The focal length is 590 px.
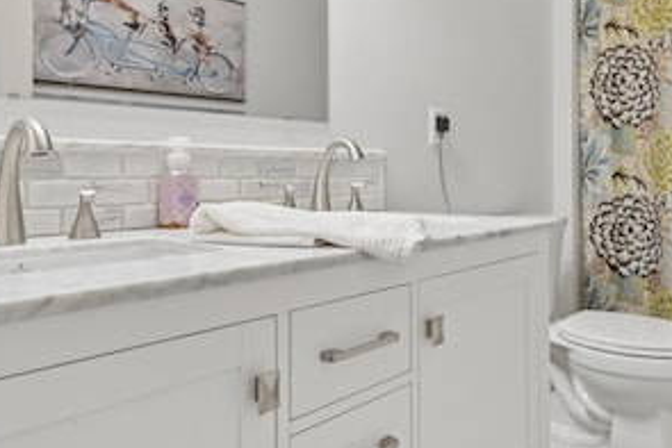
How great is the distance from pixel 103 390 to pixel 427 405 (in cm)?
52

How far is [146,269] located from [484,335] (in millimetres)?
615

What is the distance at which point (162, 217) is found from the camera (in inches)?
47.2

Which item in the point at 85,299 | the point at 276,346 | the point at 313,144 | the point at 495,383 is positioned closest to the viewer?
the point at 85,299

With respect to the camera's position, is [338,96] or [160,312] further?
[338,96]

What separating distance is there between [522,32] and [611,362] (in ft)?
4.02

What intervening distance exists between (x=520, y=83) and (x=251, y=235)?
149cm

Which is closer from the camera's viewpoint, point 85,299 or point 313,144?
point 85,299

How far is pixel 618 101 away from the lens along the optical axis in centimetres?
210

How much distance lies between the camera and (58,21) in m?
1.13

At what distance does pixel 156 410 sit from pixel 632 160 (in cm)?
196

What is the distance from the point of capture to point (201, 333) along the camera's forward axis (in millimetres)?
694

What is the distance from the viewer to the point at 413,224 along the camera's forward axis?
85 centimetres

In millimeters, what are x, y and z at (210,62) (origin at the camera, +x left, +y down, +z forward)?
(256, -353, 1320)

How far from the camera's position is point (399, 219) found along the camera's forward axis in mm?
913

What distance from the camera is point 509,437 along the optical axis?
1152mm

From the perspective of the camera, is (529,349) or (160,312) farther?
(529,349)

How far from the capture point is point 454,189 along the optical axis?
1.82 metres

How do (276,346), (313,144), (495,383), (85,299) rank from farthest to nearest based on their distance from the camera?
(313,144), (495,383), (276,346), (85,299)

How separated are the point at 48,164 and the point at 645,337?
151cm

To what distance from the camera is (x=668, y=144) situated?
6.44 ft

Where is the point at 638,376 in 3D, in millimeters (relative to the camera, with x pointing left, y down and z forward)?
(-823, 413, 1508)

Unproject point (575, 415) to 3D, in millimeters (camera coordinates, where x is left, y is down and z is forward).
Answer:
(-800, 631, 1892)
